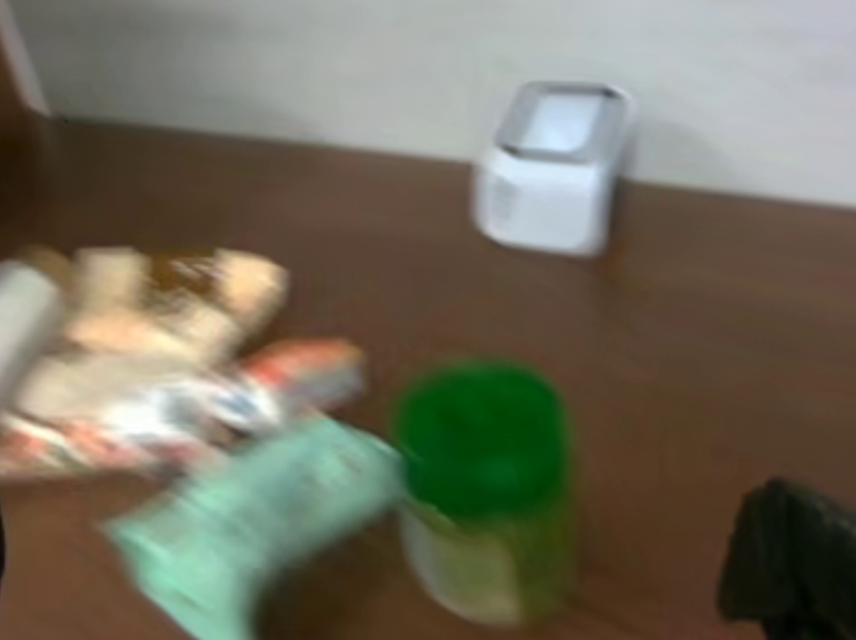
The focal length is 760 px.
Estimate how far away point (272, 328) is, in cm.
51.5
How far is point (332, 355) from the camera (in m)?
0.423
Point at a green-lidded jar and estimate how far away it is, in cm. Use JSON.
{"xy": [479, 420], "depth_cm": 28.5}
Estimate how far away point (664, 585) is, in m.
0.308
